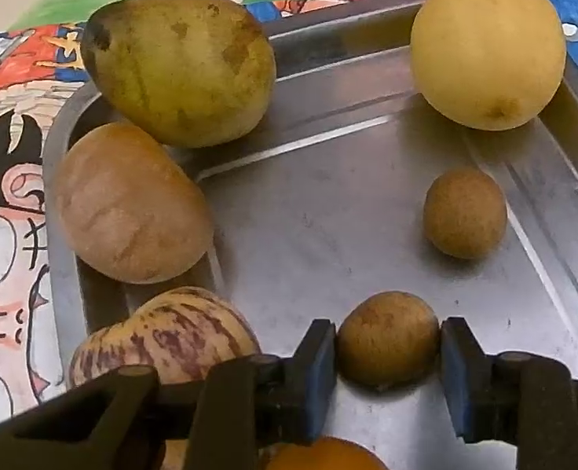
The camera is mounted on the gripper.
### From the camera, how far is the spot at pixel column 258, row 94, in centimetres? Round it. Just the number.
18

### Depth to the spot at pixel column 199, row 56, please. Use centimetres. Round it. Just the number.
16

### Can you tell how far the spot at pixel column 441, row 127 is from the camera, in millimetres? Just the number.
209

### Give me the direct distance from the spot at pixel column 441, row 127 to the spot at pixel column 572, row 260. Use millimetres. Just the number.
69

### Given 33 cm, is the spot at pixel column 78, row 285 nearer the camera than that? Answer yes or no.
yes

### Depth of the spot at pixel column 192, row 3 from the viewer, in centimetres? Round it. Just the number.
17

